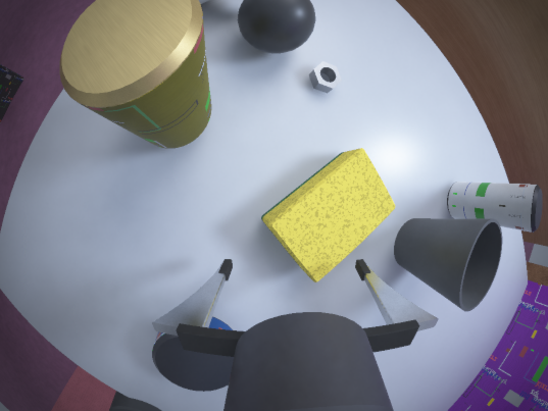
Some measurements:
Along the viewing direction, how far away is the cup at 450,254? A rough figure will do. About 15 cm.
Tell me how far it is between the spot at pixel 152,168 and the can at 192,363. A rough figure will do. About 17 cm.
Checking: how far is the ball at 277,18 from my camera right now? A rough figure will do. About 13 cm.
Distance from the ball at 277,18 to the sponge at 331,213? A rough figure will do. About 15 cm.
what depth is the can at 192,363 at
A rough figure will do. About 16 cm.
